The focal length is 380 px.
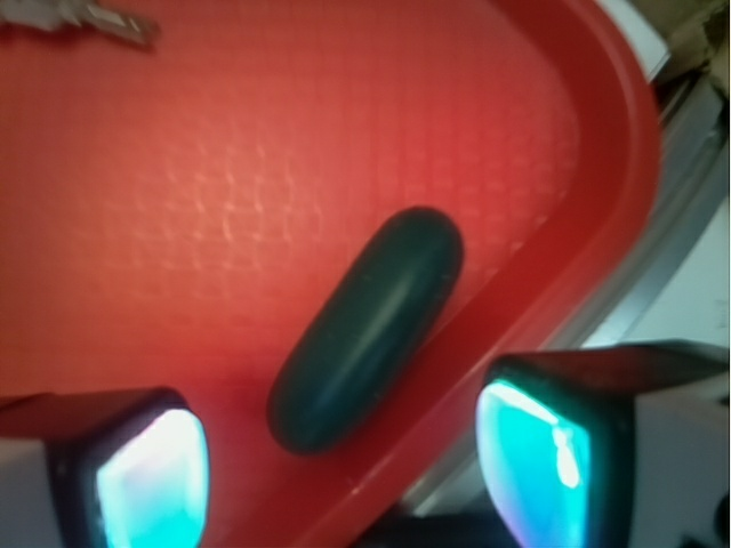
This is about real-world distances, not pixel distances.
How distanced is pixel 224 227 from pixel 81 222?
46 mm

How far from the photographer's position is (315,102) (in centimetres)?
12.2

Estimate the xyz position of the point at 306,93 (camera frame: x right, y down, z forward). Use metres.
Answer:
(-0.013, -0.061, 0.122)

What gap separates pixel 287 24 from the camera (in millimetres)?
121

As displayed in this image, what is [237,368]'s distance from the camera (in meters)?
0.119

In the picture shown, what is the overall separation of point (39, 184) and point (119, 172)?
27 mm

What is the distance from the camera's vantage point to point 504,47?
0.126 metres

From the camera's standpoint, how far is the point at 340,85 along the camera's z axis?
12.3 centimetres

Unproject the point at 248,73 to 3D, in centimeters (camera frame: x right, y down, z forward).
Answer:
(-3.2, -6.7, 12.0)

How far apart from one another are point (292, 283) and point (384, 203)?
0.039m

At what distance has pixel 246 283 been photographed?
0.120 meters

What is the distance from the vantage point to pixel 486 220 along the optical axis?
0.410 feet

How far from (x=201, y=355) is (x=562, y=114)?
147 mm

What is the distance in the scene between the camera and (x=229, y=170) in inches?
4.72
